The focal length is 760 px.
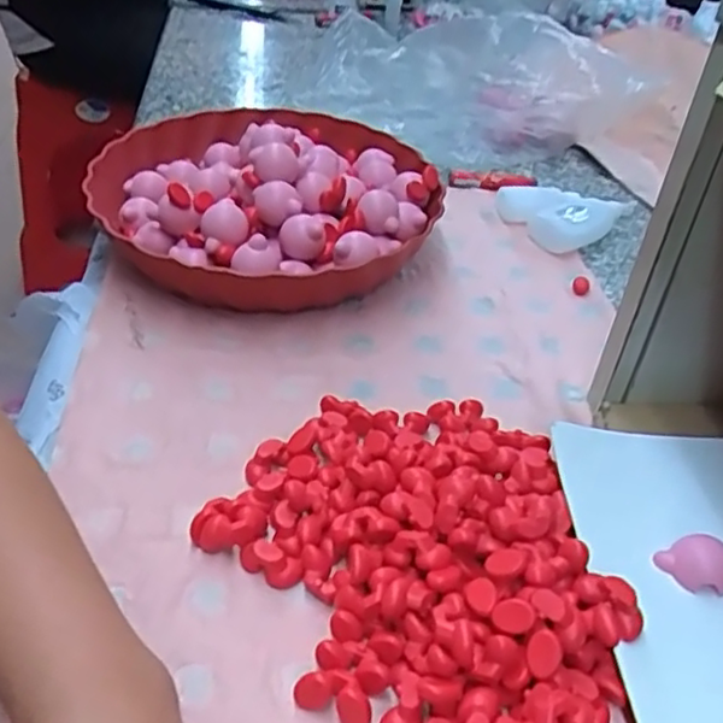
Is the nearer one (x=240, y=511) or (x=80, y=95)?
(x=240, y=511)

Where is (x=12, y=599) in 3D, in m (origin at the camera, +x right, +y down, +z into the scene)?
(-0.118, 0.080, 0.257)

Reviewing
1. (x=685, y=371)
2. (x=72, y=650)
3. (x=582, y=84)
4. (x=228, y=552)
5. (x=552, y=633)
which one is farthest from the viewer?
(x=582, y=84)

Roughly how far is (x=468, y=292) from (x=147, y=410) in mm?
237

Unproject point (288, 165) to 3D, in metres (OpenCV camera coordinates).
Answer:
(-0.050, -0.133, 0.517)

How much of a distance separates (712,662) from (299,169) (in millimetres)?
372

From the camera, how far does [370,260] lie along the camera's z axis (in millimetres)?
466

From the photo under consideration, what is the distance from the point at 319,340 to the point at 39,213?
1348 millimetres

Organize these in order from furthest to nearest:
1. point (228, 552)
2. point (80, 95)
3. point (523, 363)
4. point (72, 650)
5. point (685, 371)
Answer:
point (80, 95) → point (523, 363) → point (685, 371) → point (228, 552) → point (72, 650)

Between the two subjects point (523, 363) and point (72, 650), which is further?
point (523, 363)

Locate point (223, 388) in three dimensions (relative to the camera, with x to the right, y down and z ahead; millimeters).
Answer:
(-80, 16, 442)

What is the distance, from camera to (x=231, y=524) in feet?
1.15

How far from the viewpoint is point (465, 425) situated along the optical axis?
16.58 inches

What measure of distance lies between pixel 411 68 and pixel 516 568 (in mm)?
610

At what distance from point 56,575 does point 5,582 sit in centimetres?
1.8

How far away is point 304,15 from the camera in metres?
1.04

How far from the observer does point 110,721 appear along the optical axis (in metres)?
0.23

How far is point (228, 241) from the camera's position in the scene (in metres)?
0.48

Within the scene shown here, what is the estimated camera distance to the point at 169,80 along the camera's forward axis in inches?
32.66

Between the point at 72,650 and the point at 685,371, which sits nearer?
the point at 72,650

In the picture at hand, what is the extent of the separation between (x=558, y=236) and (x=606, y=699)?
1.217 ft

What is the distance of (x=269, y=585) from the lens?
345 millimetres

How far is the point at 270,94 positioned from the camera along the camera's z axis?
848 mm
